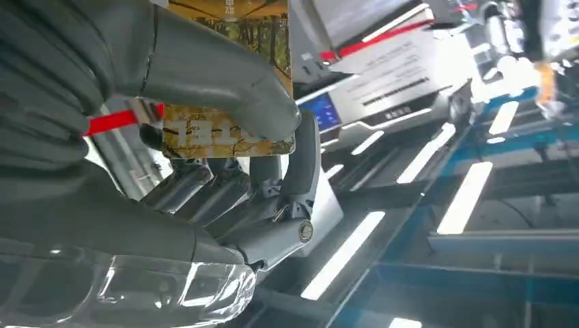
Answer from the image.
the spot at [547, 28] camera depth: 4.9ft
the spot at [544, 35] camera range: 4.9ft
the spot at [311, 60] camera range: 4.6ft
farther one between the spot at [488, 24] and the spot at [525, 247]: The spot at [525, 247]
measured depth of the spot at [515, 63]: 5.4ft
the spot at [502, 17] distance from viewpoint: 5.2ft
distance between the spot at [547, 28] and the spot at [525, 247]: 4.8ft
